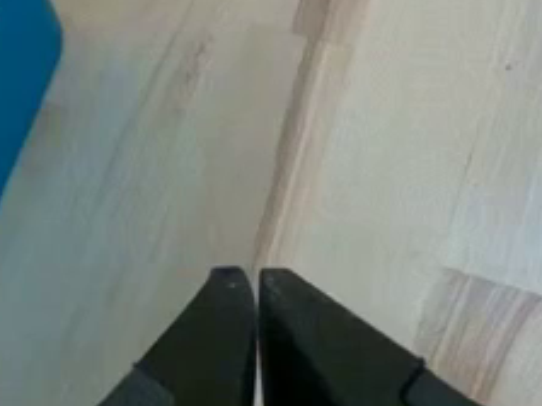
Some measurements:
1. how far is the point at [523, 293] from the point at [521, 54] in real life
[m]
0.079 m
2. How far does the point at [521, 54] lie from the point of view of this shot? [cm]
26.8 cm
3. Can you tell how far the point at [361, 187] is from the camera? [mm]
265 mm
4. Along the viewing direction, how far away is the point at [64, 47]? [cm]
28.1 cm
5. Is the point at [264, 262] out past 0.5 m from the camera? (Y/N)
N
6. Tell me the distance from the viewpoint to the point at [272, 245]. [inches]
10.4 in
